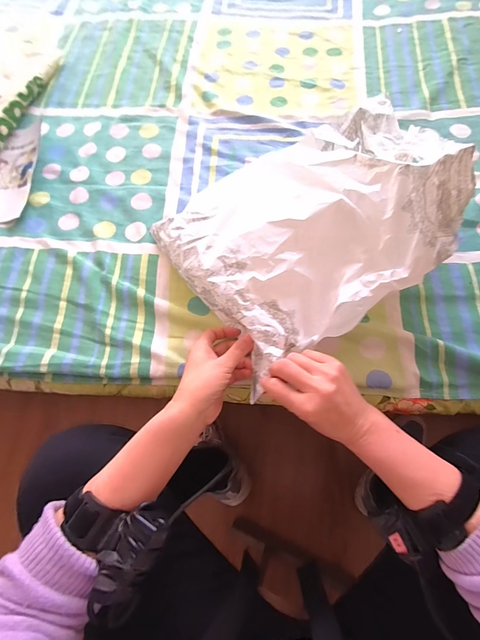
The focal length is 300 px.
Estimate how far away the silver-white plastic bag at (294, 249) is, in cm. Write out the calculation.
Edges: (221, 321), (468, 144)
True span: about 38.6 cm
Apparent span = sqrt((468 - 221)^2 + (321 - 144)^2) = 304 px
Distance = focal length * true span / apparent span = 300 * 38.6 / 304 = 38.1 cm
